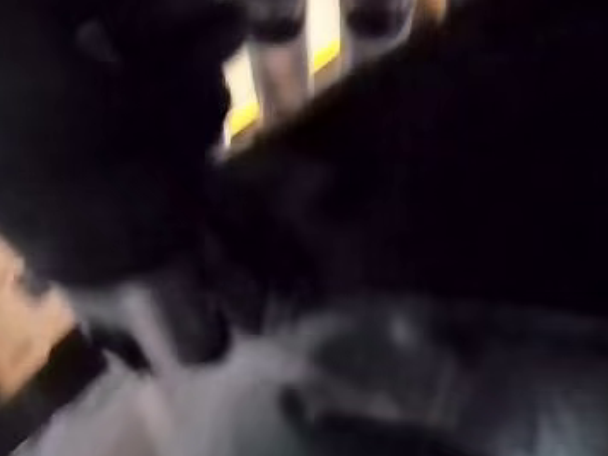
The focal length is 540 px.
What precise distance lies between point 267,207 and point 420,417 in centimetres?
4.5

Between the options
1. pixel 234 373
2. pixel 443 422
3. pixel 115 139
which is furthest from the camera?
pixel 234 373

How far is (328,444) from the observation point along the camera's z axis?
8.4 cm

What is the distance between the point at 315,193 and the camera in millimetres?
95

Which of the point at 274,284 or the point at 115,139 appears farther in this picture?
the point at 274,284

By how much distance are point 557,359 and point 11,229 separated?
9.8 centimetres

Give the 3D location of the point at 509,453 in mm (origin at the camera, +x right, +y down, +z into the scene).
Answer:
(35, 39, 89)

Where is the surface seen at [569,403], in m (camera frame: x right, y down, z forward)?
(0.046, 0.031, 0.091)

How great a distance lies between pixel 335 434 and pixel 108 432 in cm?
8.2

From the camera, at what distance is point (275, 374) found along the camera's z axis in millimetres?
99

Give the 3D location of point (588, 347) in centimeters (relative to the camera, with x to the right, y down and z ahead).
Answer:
(4.9, 2.1, 9.1)

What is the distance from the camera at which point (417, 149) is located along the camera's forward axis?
102 millimetres

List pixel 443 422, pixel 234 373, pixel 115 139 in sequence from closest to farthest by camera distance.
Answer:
pixel 115 139 < pixel 443 422 < pixel 234 373

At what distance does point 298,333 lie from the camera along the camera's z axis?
0.099m

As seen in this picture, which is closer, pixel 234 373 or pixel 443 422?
pixel 443 422

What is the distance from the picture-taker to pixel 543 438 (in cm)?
8.9

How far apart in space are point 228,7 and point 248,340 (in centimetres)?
6.1

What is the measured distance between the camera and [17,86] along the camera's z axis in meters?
0.066

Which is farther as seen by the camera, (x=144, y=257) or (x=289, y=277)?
(x=289, y=277)

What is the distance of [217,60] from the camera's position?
0.072 m

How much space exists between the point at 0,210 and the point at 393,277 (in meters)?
0.069

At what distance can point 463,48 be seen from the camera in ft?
0.315
